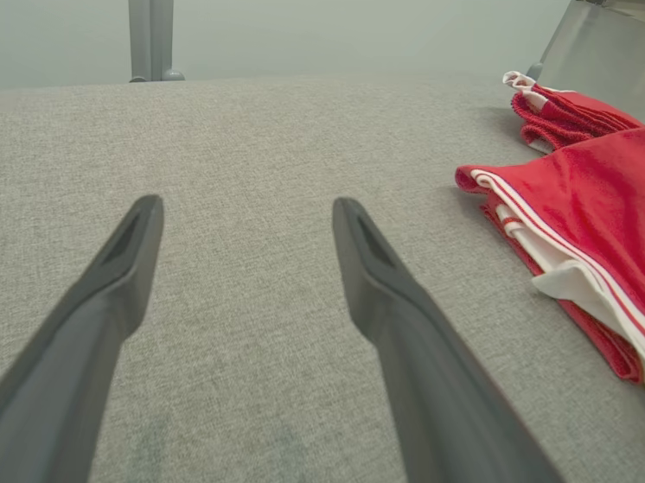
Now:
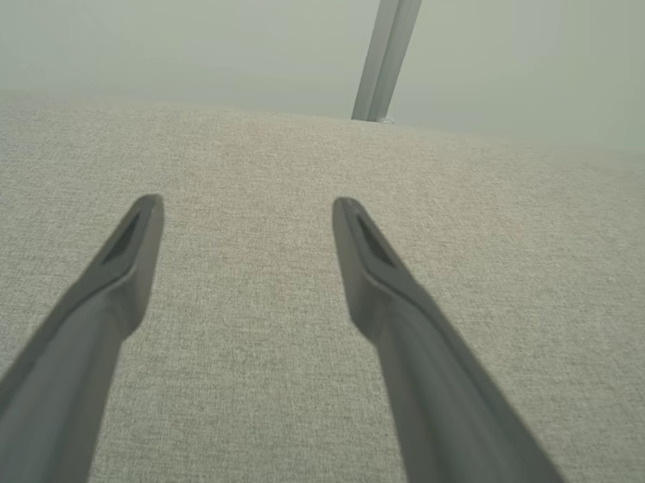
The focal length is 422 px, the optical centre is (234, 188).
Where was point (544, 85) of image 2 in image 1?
[320, 13]
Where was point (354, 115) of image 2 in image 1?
[135, 72]
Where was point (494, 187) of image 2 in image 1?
[248, 149]
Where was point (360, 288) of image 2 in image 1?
on the gripper
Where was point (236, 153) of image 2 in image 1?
out of view
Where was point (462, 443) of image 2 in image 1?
on the gripper
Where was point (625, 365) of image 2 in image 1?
hidden
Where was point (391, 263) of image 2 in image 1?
on the gripper
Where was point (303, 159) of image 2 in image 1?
out of view
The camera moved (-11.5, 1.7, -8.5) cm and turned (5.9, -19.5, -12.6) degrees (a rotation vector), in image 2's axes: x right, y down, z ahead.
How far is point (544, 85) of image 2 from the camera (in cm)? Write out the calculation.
Same point in image 1: (320, 13)
Lens distortion: too large to triangulate
Depth ≈ 78.3 cm
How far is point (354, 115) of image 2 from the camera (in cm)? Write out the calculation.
Same point in image 1: (135, 72)
Lens distortion: small
With the camera's turn undone = (135, 72) rotated by (-5.9, 19.5, 12.6) degrees = (302, 116)
Shift in x = 302 − 354 = -52 px
Pixels from centre = 302 − 234 = 68 px
Depth = (focal length × move right − pixels from centre × move ahead) ÷ shift = (422 × (-11.5) − 68 × (-8.5)) ÷ (-52) = (-4853 − (-578)) ÷ (-52) = -4275 ÷ (-52) = 82.2 cm
